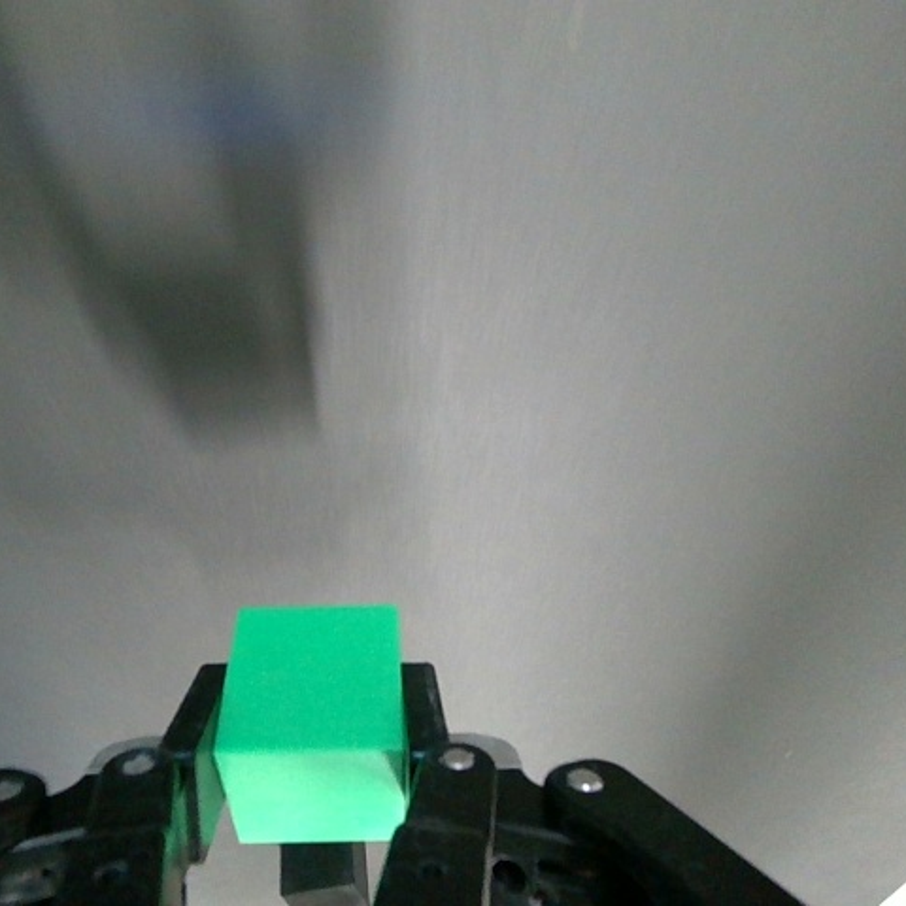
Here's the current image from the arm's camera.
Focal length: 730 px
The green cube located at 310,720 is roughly 3 centimeters across.
